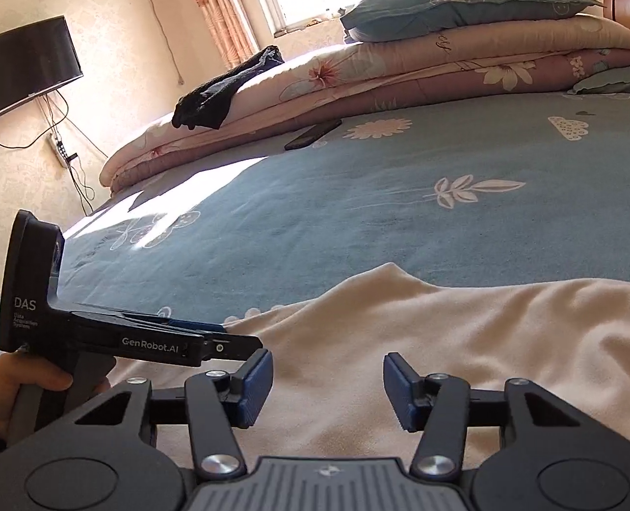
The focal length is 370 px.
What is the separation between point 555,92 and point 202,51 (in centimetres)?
247.8

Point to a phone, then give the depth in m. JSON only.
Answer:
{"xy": [312, 133], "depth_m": 0.860}

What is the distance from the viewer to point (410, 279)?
28.2 centimetres

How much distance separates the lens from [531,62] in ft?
2.283

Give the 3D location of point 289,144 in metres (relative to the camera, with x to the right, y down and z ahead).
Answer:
(-0.063, -0.266, 0.846)

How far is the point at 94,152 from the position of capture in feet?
5.663

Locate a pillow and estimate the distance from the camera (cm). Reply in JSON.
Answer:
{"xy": [464, 2], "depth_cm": 66.2}

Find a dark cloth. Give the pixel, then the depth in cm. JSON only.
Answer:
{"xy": [224, 89], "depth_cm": 95.7}

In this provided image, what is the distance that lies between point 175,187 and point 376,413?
2.703 ft

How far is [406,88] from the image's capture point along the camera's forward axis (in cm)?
83.5

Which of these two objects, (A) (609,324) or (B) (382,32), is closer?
(A) (609,324)

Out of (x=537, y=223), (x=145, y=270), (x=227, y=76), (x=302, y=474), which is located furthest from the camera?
(x=227, y=76)

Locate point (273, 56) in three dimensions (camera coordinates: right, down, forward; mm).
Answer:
(-144, -673, 1098)

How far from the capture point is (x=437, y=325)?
0.781ft

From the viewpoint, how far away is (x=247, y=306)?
0.355 meters

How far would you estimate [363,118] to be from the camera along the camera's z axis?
2.822ft

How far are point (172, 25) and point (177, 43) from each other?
6.25 inches

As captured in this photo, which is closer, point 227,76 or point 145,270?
point 145,270

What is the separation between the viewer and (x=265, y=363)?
0.119 meters

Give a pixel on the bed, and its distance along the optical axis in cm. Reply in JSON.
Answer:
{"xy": [390, 193], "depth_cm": 46.1}

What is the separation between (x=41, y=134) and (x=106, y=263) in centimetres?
144.7
